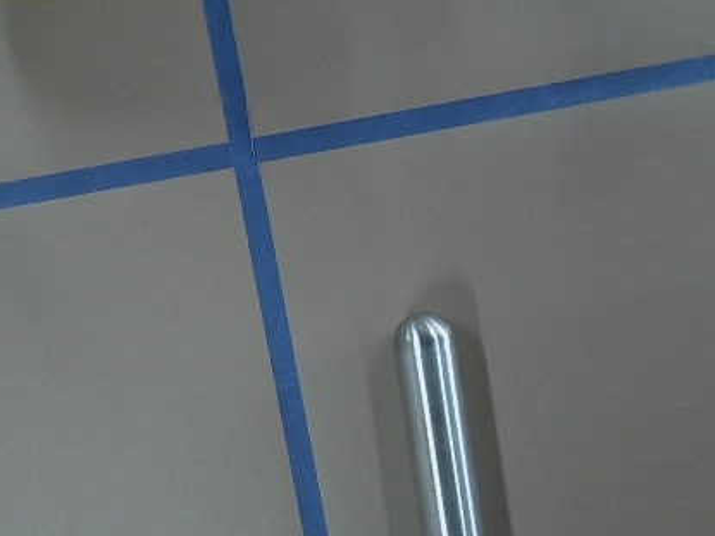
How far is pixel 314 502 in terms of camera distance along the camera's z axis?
0.32 m

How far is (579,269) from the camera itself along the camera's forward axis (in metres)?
0.31

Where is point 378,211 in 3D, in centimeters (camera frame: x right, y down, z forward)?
(0.8, -2.2, 31.3)

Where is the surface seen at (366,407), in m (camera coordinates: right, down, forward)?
(0.003, 0.056, 0.316)

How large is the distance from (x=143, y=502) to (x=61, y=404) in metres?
0.05

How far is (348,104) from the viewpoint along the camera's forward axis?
311mm

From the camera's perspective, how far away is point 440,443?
11.84 inches

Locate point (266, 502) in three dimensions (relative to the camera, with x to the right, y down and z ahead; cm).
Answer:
(-3.7, 9.4, 31.8)

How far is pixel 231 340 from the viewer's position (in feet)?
1.03

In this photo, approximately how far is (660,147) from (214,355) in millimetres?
191

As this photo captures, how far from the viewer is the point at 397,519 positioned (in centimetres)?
31.7

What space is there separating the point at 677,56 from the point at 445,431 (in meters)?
0.17

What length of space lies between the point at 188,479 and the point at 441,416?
0.346ft

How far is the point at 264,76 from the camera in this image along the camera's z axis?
1.021ft

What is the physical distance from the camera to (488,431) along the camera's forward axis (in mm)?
315

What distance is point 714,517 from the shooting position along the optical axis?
31.5cm

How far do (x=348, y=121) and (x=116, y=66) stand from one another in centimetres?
9.1

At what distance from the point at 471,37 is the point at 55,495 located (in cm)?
24.3
